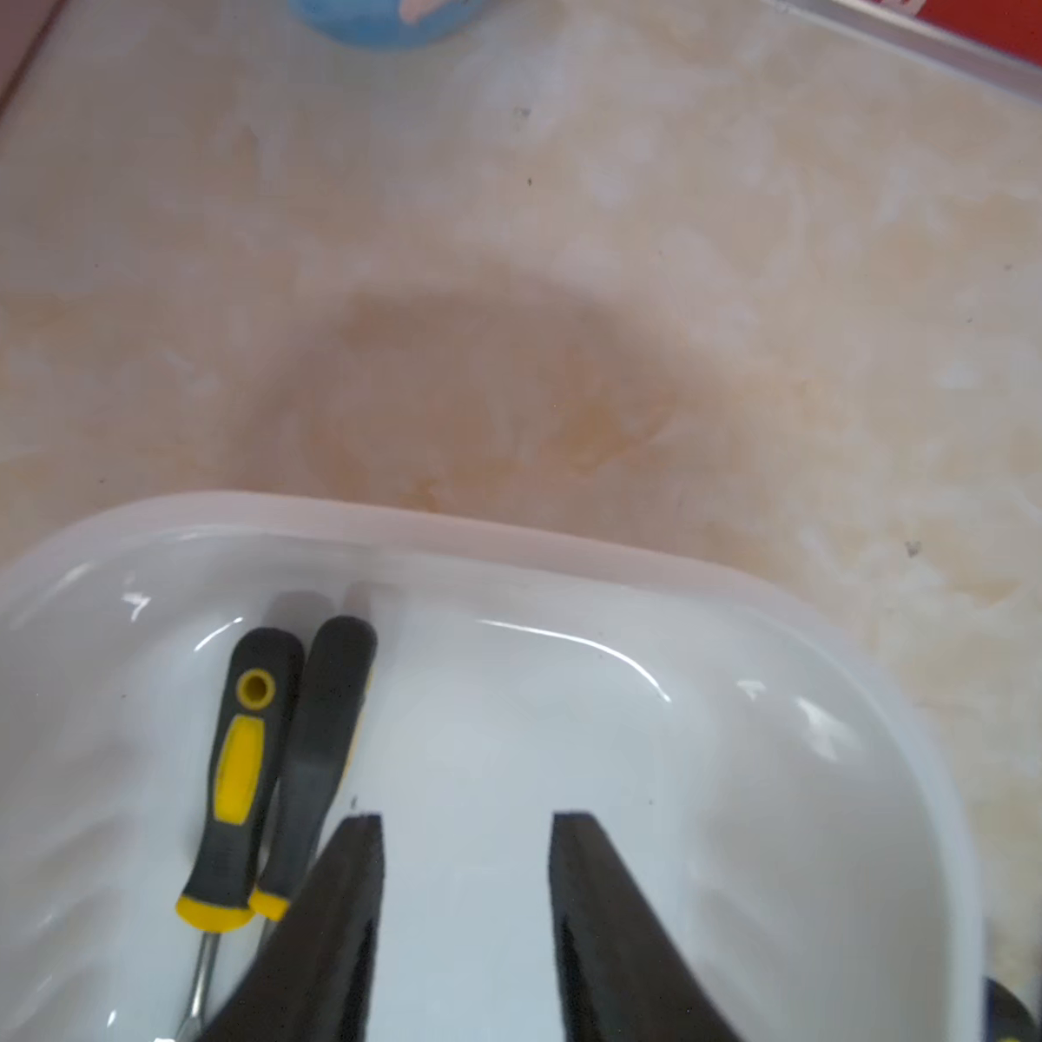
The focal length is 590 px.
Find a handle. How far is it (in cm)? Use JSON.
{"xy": [260, 692], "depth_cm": 13.4}
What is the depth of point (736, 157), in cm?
16.8
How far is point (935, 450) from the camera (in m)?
0.164
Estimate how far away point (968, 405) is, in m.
0.166
